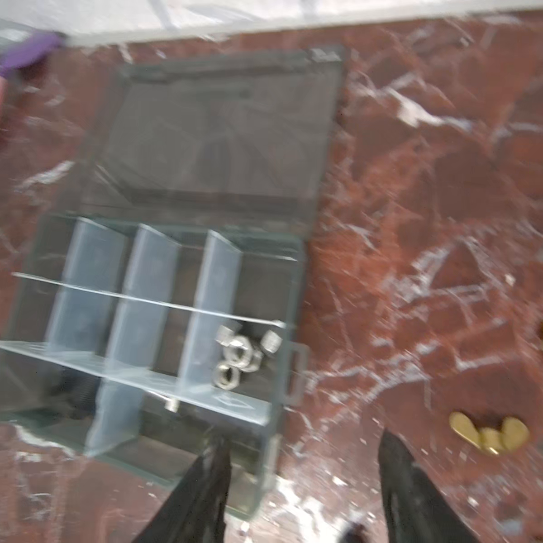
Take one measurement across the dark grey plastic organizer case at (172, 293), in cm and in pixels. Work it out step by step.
Real size ≈ 40.7 cm
Edge pixels: (113, 462), (259, 53)
Size in pixels = √((259 - 113)² + (462 - 53)²) = 434 px
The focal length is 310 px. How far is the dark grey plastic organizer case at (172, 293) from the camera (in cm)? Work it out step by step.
Distance = focal length · real size / size in pixels = 310 · 40.7 / 434 = 29.1 cm
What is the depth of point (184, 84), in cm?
37.4
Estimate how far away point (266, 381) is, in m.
0.277
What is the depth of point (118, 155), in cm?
38.1
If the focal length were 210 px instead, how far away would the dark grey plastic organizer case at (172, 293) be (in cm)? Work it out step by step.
Distance = focal length · real size / size in pixels = 210 · 40.7 / 434 = 19.7 cm
